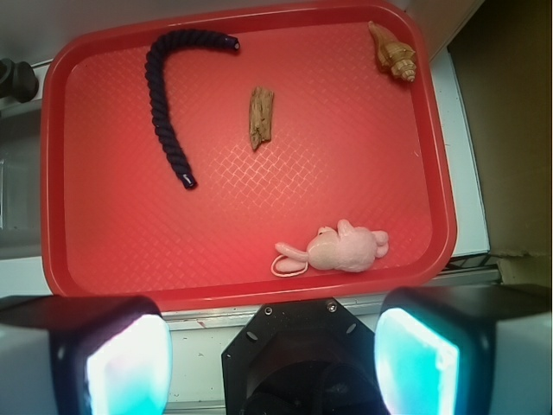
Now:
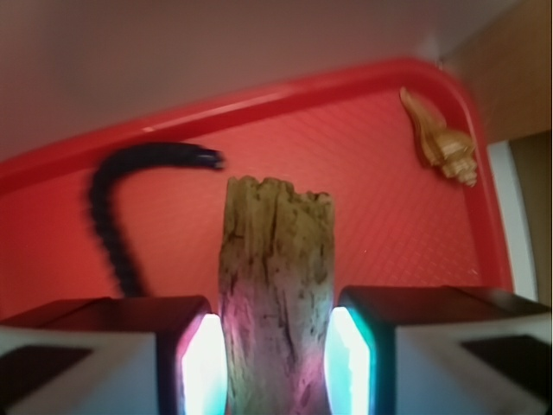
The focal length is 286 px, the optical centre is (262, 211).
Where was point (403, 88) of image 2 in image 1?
[370, 21]
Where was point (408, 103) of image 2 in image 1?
[372, 29]
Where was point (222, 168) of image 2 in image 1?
[239, 51]
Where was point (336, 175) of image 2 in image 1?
[315, 68]
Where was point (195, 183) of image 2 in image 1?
[219, 61]
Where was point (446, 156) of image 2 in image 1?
[390, 55]
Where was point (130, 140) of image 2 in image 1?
[184, 28]
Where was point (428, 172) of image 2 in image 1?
[384, 76]
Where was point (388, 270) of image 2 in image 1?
[346, 140]
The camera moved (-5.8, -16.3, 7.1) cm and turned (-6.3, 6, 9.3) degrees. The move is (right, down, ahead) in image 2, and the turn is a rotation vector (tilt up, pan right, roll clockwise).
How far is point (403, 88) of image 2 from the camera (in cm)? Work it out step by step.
Match in image 1: (370, 21)
Lens distortion: too large to triangulate
Estimated depth ≈ 21.3 cm
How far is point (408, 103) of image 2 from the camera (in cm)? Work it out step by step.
Match in image 1: (372, 29)
Lens distortion: too large to triangulate
Estimated depth ≈ 21.2 cm
